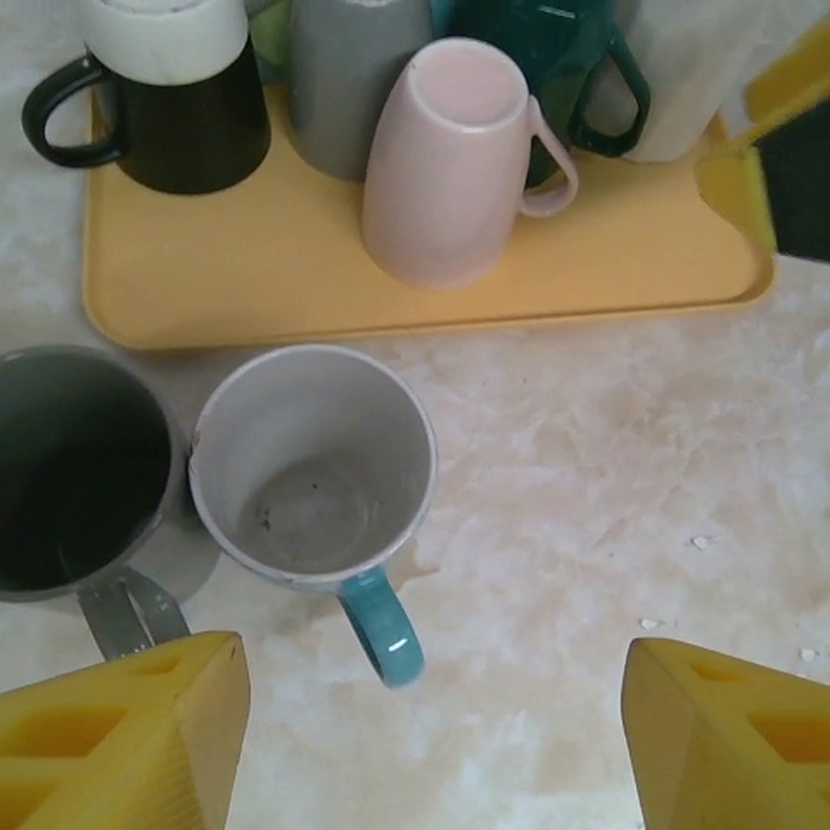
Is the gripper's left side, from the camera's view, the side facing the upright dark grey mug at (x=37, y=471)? yes
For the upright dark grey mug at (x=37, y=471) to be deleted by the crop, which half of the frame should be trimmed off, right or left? left
